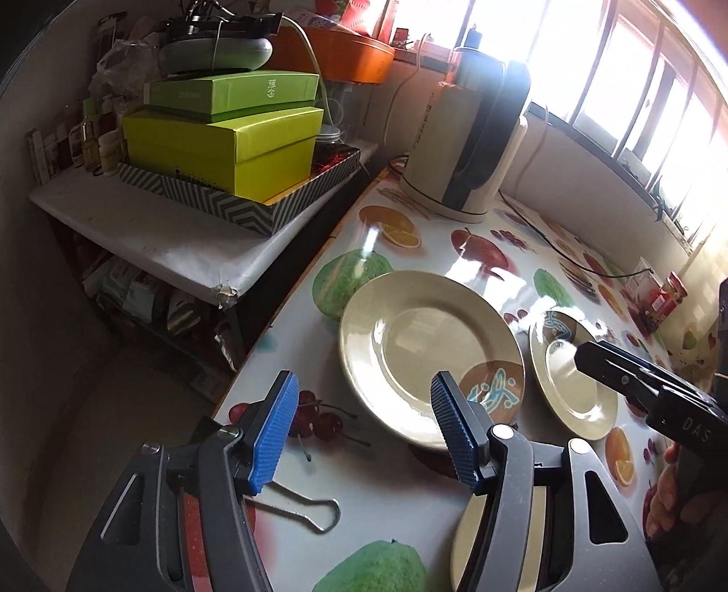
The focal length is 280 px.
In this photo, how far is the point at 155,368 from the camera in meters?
0.69

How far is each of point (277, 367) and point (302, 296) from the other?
6.4cm

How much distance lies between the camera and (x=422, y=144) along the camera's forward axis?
0.33 m

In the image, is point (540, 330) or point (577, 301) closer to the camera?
point (540, 330)

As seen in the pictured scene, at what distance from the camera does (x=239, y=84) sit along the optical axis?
7.28 inches

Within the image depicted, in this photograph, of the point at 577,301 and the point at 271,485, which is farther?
the point at 577,301

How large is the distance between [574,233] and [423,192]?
0.46 m

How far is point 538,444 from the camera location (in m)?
0.07

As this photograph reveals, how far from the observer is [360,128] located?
512 millimetres

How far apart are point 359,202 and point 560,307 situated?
0.29m

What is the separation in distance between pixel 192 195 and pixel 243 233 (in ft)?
0.28

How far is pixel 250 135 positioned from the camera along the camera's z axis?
20.7 cm

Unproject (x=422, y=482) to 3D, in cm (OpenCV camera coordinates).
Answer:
(3.8, 11.0, 14.6)

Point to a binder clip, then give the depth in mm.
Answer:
(300, 510), 123 mm

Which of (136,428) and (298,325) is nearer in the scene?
(298,325)

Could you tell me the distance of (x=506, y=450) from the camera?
2.49 inches

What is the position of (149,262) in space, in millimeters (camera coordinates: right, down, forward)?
(-203, -42, 209)

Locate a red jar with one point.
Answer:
[660, 301]

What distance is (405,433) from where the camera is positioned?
0.15 meters
